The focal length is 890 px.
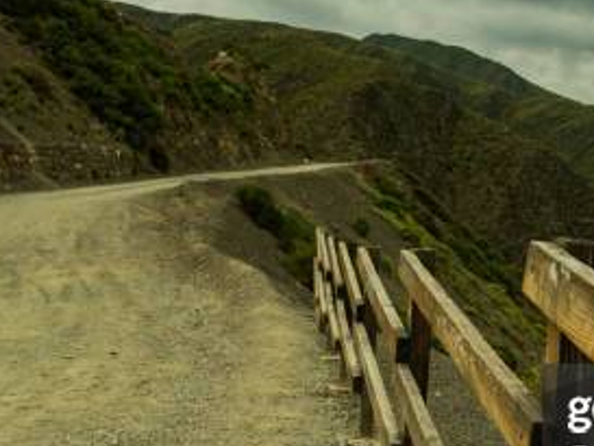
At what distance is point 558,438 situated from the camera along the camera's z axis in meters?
2.57

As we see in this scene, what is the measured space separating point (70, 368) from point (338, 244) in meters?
3.34

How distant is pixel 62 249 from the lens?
48.4 ft

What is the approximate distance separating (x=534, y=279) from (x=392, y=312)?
2.74 meters

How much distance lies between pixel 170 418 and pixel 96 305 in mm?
4592

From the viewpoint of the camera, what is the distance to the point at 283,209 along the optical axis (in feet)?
81.7

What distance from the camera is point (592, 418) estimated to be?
2.50 metres

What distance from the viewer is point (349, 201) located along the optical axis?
38893 millimetres

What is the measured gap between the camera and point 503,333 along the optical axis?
29.7 metres

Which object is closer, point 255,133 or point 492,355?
point 492,355

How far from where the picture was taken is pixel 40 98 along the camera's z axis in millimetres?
31134

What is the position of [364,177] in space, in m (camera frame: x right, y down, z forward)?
(3.86, -2.57, 50.86)

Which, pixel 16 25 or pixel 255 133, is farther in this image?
pixel 255 133

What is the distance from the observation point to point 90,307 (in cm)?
1151

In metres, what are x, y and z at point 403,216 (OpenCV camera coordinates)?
(5.49, -0.34, 45.77)

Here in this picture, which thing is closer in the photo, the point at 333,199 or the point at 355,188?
the point at 333,199

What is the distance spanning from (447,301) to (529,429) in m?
1.41

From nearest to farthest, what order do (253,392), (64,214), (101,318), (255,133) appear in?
(253,392) → (101,318) → (64,214) → (255,133)

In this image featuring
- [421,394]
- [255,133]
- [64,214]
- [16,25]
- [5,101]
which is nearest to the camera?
[421,394]

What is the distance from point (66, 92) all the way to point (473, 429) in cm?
2766

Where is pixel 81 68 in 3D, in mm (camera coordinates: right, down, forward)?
(-7940, -5736, 35501)

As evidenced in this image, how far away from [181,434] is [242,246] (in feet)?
36.3

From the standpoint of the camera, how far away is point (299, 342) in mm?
10858
